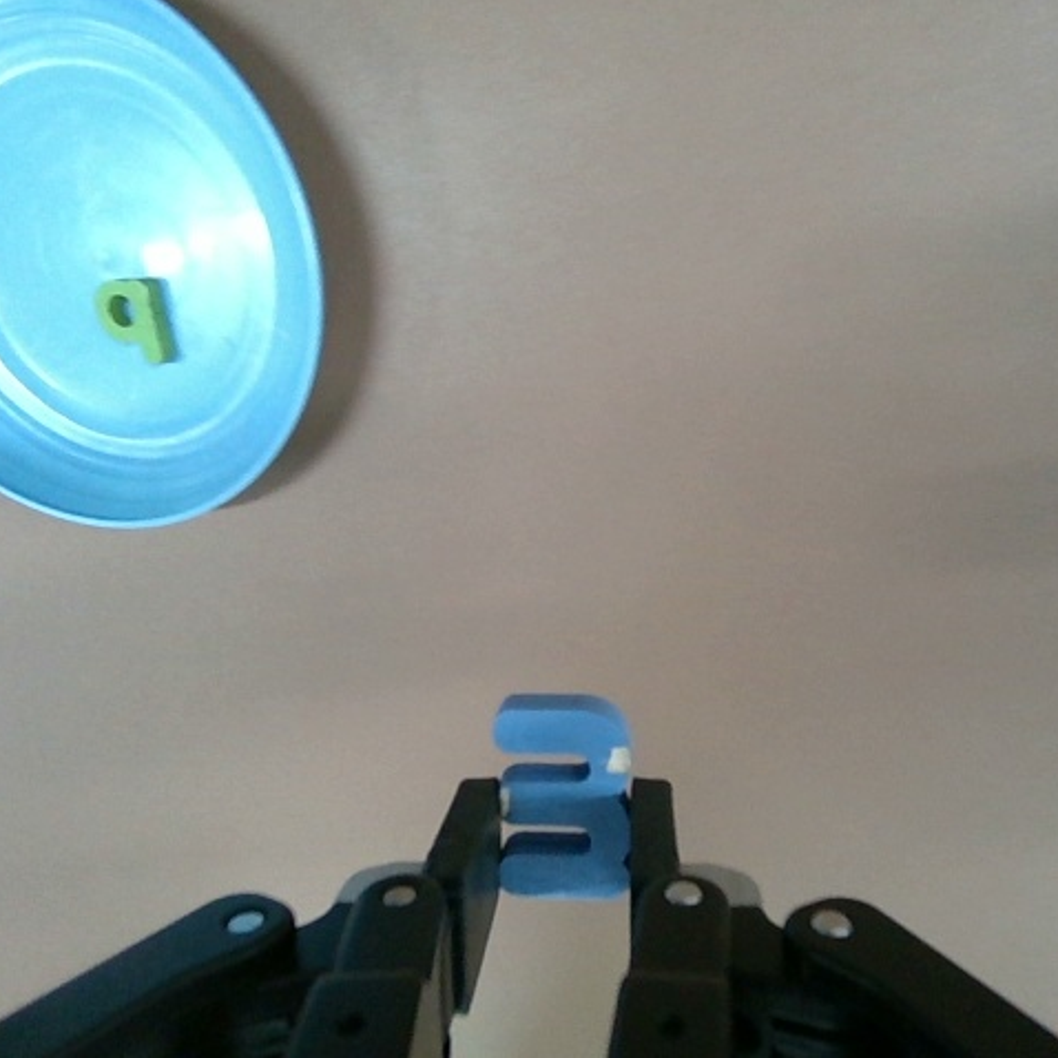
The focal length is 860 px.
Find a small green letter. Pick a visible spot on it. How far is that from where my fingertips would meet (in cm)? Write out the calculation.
Where the fingertips would meet: at (561, 860), depth ≈ 16.4 cm
Small green letter: at (133, 315), depth ≈ 33.0 cm
Ahead = object depth − fingertip depth = 33.0 − 16.4 = 16.6 cm
Right of the fingertips ≈ -17.6 cm
Down from the fingertips ≈ -14.8 cm
Total distance = √(ahead² + right² + down²) = √(16.6² + (-17.6)² + (-14.8)²) = 28.4 cm
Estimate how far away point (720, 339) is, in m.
0.31
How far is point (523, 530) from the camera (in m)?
0.34
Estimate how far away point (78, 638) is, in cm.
39.9
